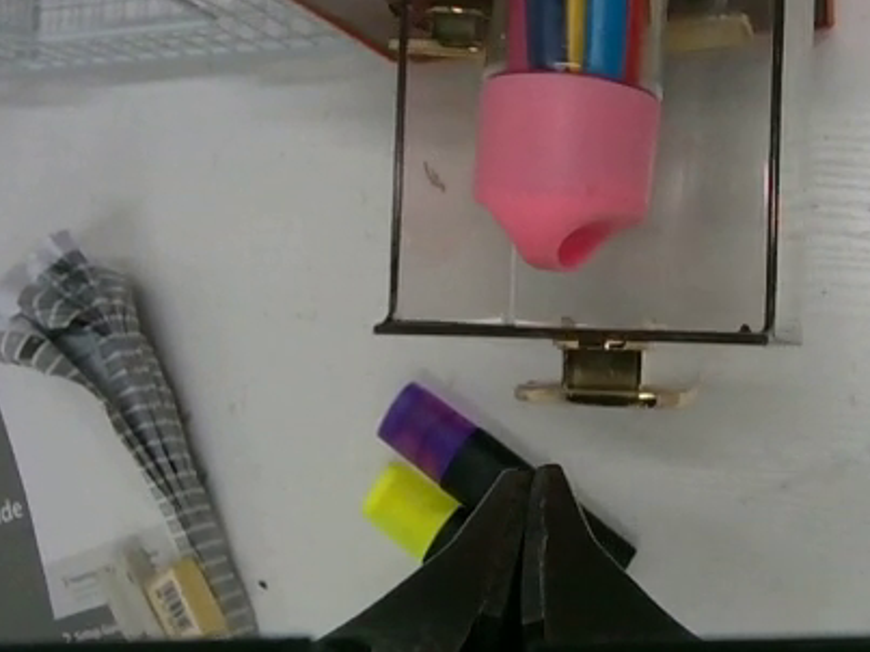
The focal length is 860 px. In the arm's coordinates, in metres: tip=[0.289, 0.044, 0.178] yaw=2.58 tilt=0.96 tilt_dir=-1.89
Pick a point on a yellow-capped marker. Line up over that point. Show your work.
Yellow-capped marker: pixel (411, 508)
Where the gripper would land: (704, 445)
Offset right in the picture ≈ -0.107 m
Offset up in the picture ≈ -0.023 m
Picture right, in the arm's axes = (cos(yaw), sin(yaw)) = (cos(2.58), sin(2.58)) = (-0.846, 0.533)
Picture up, in the arm's axes = (-sin(yaw), cos(yaw)) = (-0.533, -0.846)
Move = offset right × picture right + offset up × picture up = -0.107 × (-0.846, 0.533) + (-0.023) × (-0.533, -0.846) = (0.103, -0.038) m
Goal = tip + move = (0.289, 0.044) + (0.103, -0.038) = (0.392, 0.006) m
Length of the move = √(0.103² + (-0.038)²) = 0.110 m
Already lined up (within 0.02 m)? 0.110 ≥ 0.02, so no
